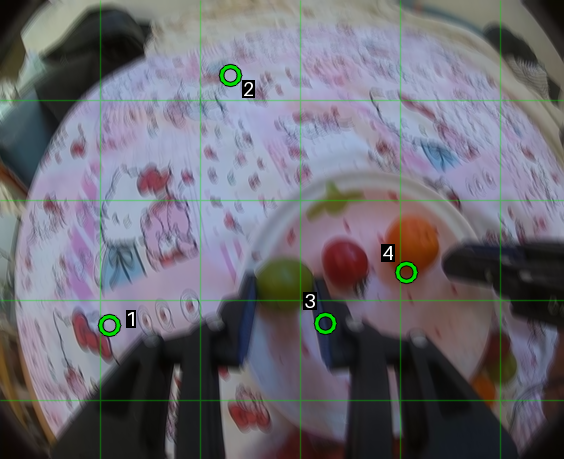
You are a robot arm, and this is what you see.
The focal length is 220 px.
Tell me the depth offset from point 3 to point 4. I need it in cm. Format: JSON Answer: {"estimate_cm": 5.3}
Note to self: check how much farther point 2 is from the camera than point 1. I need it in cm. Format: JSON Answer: {"estimate_cm": 15.4}
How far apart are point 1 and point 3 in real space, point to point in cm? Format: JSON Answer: {"estimate_cm": 16.1}
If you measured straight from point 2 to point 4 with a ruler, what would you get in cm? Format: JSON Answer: {"estimate_cm": 34.1}
